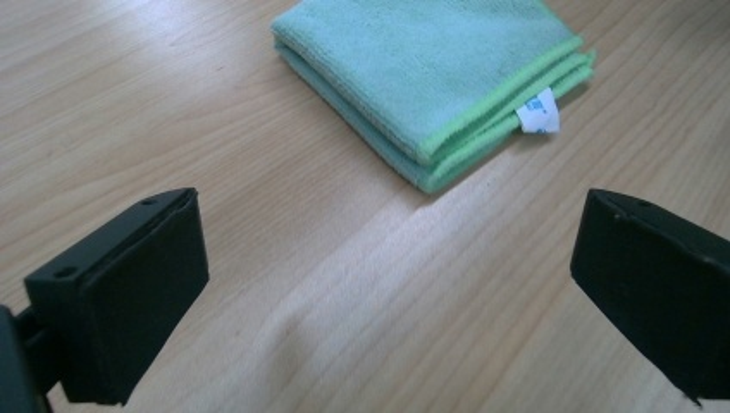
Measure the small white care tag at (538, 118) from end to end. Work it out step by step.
True size ~ 1.7 cm
Edge pixels: (533, 98), (543, 133)
Apparent size = sqrt((543 - 533)**2 + (133 - 98)**2) = 36 px
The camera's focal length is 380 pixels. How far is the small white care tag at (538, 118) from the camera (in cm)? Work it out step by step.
Distance = focal length * true size / apparent size = 380 * 1.7 / 36 = 17.9 cm
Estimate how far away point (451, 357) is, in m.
0.133
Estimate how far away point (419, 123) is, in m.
0.158
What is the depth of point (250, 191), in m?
0.167
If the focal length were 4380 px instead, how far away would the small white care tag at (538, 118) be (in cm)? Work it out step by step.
Distance = focal length * true size / apparent size = 4380 * 1.7 / 36 = 206.8 cm
